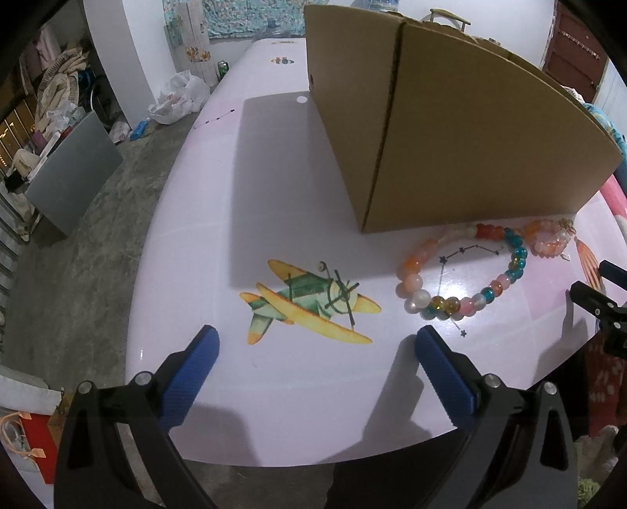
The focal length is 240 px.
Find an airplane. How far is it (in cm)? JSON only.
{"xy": [312, 299], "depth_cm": 12.8}
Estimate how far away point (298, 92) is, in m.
0.24
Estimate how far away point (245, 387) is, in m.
0.11
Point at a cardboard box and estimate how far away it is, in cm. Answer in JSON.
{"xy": [443, 128], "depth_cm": 7.5}
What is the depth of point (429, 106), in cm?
6.7
